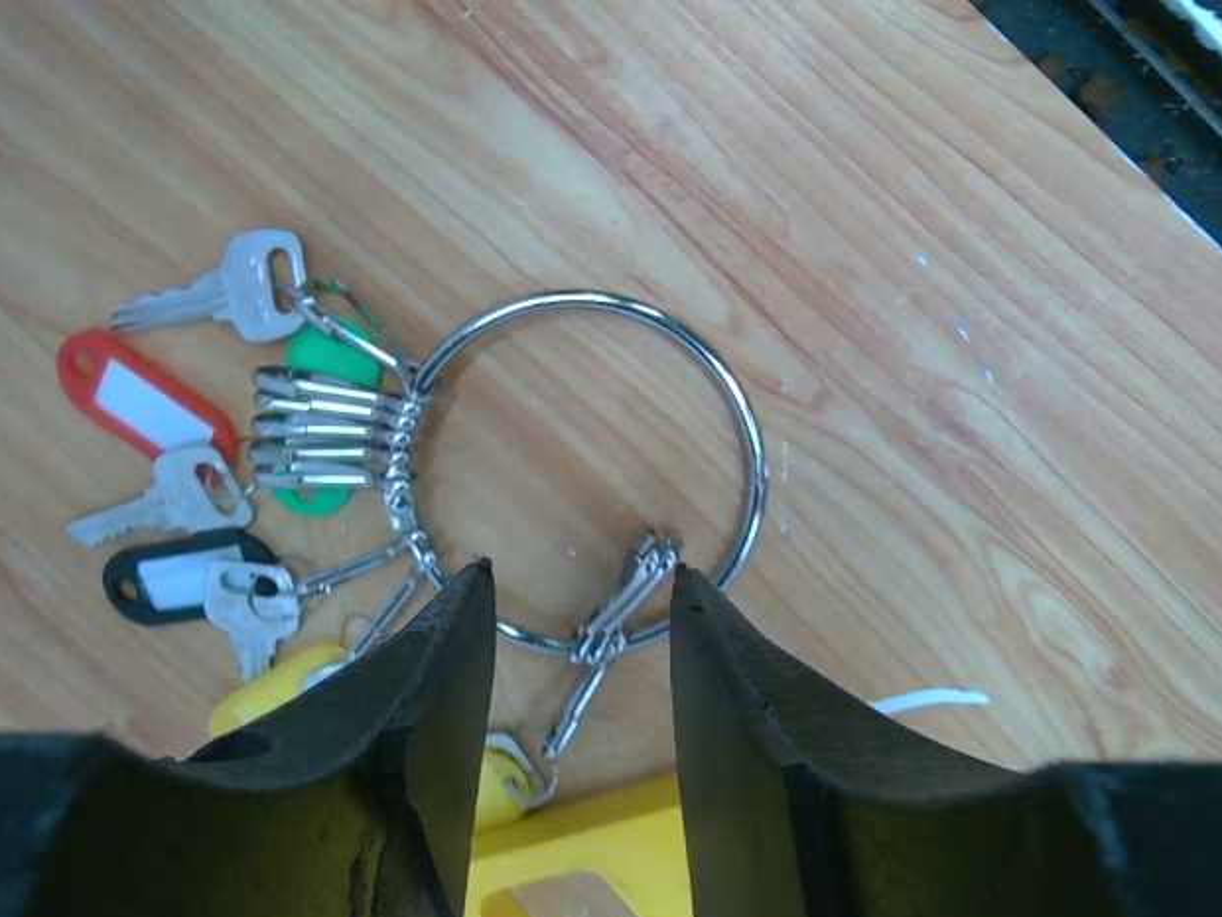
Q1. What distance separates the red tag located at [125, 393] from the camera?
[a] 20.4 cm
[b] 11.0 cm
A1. [a]

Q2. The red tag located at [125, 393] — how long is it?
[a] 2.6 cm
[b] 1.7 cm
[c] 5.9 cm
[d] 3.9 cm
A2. [d]

